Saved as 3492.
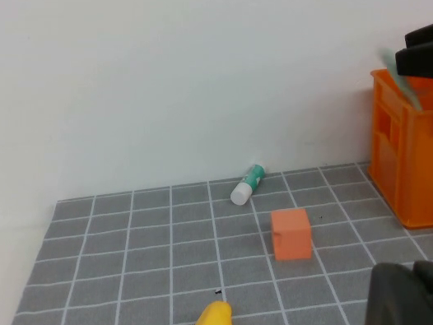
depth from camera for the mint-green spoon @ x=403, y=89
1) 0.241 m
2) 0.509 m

2) 0.509 m

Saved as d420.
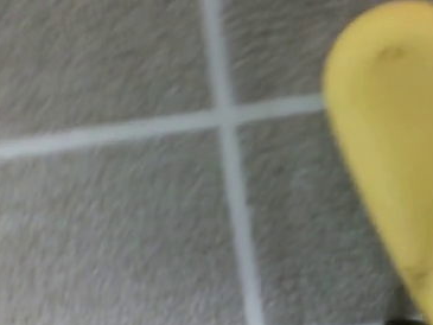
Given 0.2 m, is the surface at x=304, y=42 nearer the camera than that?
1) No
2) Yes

2) Yes

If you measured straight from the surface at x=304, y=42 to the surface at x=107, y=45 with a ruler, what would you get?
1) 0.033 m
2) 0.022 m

1) 0.033 m

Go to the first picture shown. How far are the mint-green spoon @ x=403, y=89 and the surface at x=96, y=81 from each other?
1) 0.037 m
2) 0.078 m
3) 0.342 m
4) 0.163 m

3) 0.342 m

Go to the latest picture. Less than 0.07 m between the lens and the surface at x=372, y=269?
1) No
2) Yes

1) No

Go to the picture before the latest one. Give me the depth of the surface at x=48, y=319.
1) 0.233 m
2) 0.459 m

2) 0.459 m

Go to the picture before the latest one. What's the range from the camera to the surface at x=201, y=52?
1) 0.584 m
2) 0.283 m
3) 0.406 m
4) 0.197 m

1) 0.584 m

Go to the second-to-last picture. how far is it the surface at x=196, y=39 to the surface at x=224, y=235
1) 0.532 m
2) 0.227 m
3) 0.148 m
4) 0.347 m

2) 0.227 m

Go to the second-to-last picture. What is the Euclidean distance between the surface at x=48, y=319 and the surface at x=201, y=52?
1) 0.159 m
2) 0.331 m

2) 0.331 m

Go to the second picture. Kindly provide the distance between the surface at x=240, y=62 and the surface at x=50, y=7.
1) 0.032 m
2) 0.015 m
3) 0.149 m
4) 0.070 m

1) 0.032 m

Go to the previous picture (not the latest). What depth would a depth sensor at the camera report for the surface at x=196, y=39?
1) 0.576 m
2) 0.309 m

1) 0.576 m

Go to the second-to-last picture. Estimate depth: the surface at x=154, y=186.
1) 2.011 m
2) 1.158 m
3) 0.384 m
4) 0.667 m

4) 0.667 m

